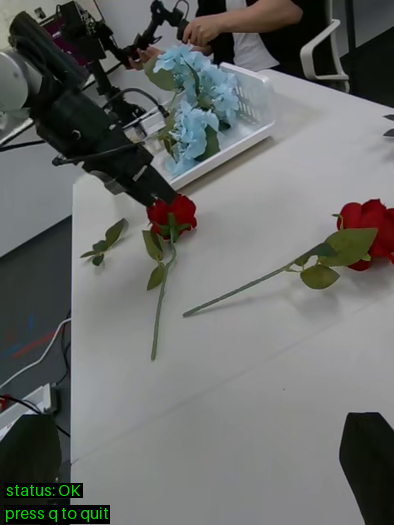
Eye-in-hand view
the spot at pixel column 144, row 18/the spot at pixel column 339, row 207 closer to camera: the spot at pixel column 339, row 207
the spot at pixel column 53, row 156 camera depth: 2.33 meters
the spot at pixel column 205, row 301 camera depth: 0.49 meters
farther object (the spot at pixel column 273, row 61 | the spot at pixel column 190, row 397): the spot at pixel column 273, row 61
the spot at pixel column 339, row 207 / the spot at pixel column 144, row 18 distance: 2.20 meters
